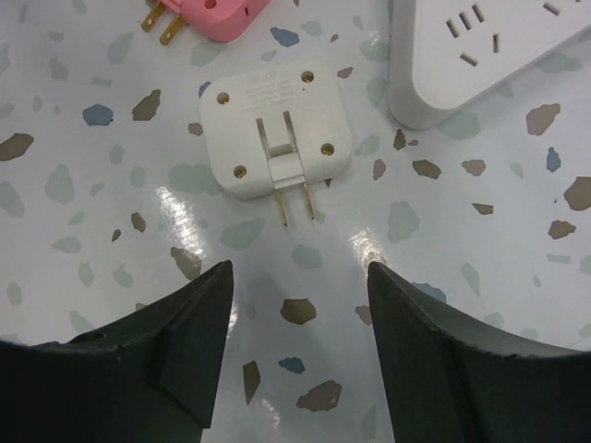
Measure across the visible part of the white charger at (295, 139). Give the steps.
Actual span ≈ 6.3 cm
Edges: (211, 164), (348, 125)
Apparent span = √((348 - 211)² + (164 - 125)²) = 142 px
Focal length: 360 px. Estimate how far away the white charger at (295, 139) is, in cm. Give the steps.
Distance from the camera = focal length · actual span / apparent span = 360 · 6.3 / 142 = 16.0 cm
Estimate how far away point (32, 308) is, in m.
0.17
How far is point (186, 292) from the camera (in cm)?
10.7
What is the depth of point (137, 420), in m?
0.07
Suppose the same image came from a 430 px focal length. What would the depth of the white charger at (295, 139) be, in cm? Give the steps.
Distance from the camera = focal length · actual span / apparent span = 430 · 6.3 / 142 = 19.1 cm
